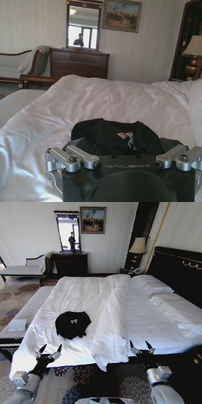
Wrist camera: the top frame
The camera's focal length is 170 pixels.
Q: Find the distance between the spot at pixel (179, 7) and the spot at pixel (38, 59).
A) 6.83m
B) 3.13m
A: B
Q: Is the clothes at pixel (113, 136) less than 0.3m from the camera?
A) Yes
B) No
A: B
Q: What is the Euclidean distance between the spot at pixel (170, 16) and the clothes at pixel (113, 136)?
A) 5.89m
B) 3.84m
A: B
Q: What distance is the spot at pixel (144, 81) from the camera at?
A) 5.57m
B) 2.80m
C) 7.85m
D) 3.95m
A: D
Q: Find the real distance, not the image one, between the spot at pixel (129, 97) and the spot at pixel (121, 95).
A) 0.14m
B) 0.26m
C) 0.08m
A: C
Q: Looking at this photo, what's the depth of the spot at pixel (129, 97)?
A) 0.49m
B) 1.27m
C) 0.79m
D) 2.03m
A: B
